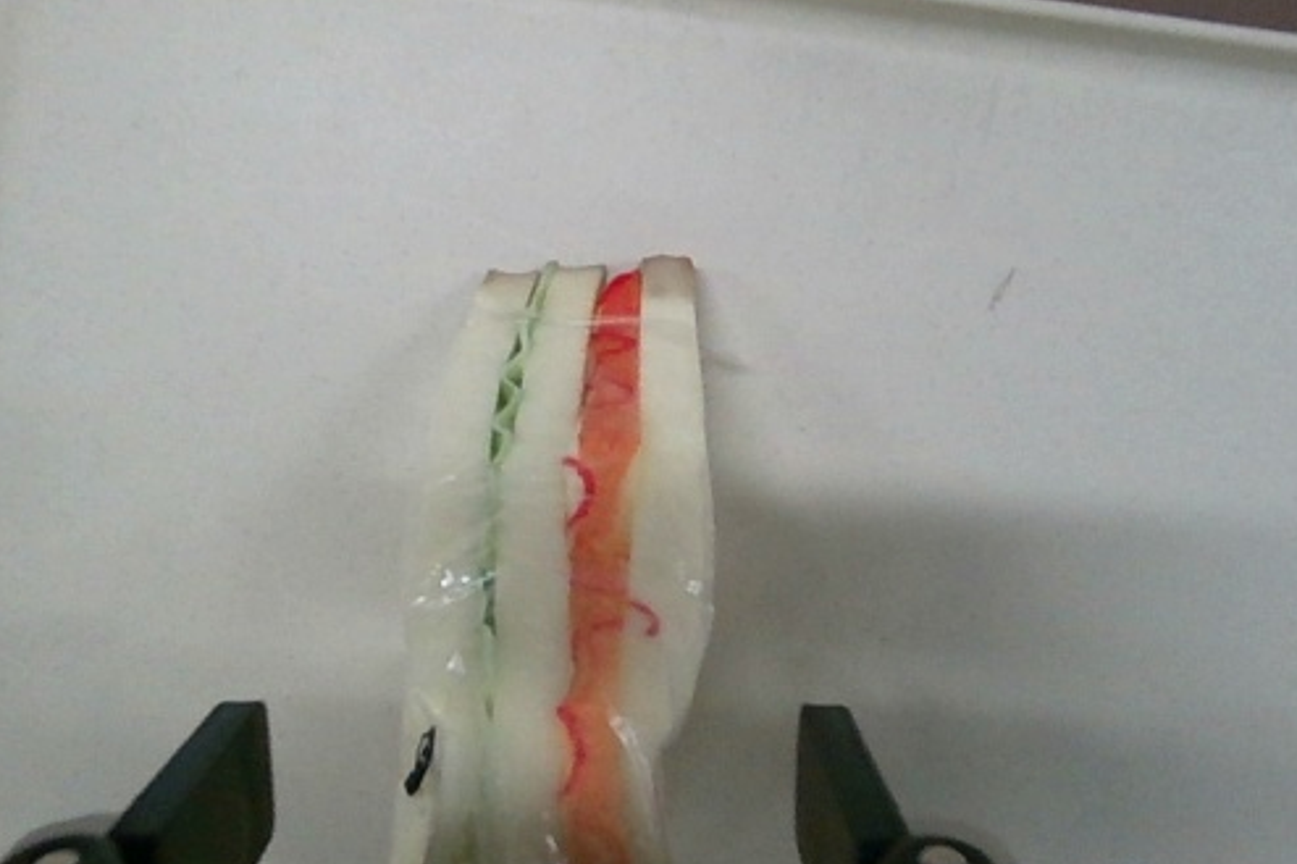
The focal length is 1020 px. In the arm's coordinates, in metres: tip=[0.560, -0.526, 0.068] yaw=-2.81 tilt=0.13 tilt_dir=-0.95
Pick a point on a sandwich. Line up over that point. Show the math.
Sandwich: pixel (557, 628)
Going straight down, the gripper lands at: (544, 719)
Offset right in the picture ≈ 0.001 m
Offset up in the picture ≈ 0.013 m
Picture right, in the arm's axes = (cos(yaw), sin(yaw)) = (cos(-2.81), sin(-2.81)) = (-0.946, -0.326)
Picture up, in the arm's axes = (-sin(yaw), cos(yaw)) = (0.326, -0.946)
Move = offset right × picture right + offset up × picture up = 0.001 × (-0.946, -0.326) + 0.013 × (0.326, -0.946) = (0.003, -0.013) m
Target = tip + move = (0.560, -0.526) + (0.003, -0.013) = (0.563, -0.539) m
Length of the move = √(0.003² + (-0.013)²) = 0.013 m
Lined up already (within 0.02 m)? 0.013 < 0.02, so yes
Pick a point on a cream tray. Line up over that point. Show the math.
Cream tray: pixel (1135, 287)
Going straight down, the gripper lands at: (544, 719)
Offset right in the picture ≈ 0.122 m
Offset up in the picture ≈ 0.073 m
Picture right, in the arm's axes = (cos(yaw), sin(yaw)) = (cos(-2.81), sin(-2.81)) = (-0.946, -0.326)
Picture up, in the arm's axes = (-sin(yaw), cos(yaw)) = (0.326, -0.946)
Move = offset right × picture right + offset up × picture up = 0.122 × (-0.946, -0.326) + 0.073 × (0.326, -0.946) = (-0.092, -0.109) m
Target = tip + move = (0.560, -0.526) + (-0.092, -0.109) = (0.468, -0.635) m
Length of the move = √((-0.092)² + (-0.109)²) = 0.143 m
Lined up already (within 0.02 m)? 0.143 ≥ 0.02, so no
